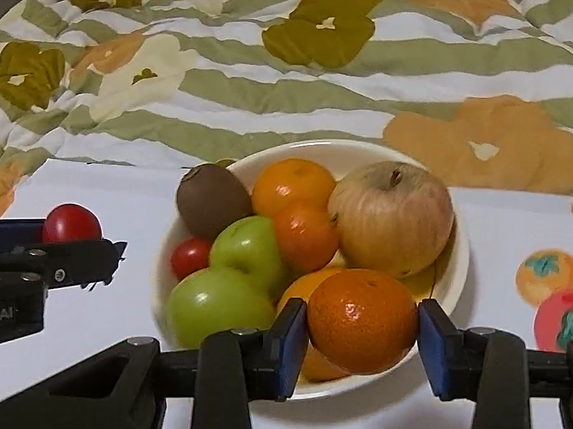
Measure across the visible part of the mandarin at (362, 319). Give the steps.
True size ≈ 3.2 cm
Opposite edges: (362, 269), (362, 374)
Size in pixels = 374 - 269 = 105 px
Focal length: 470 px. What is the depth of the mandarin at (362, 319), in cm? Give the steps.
Depth = focal length × true size / size in pixels = 470 × 3.2 / 105 = 14.3 cm
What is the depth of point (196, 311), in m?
0.22
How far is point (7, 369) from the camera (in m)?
0.27
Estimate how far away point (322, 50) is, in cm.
87.4
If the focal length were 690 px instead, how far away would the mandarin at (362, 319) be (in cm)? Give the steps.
Depth = focal length × true size / size in pixels = 690 × 3.2 / 105 = 21.0 cm
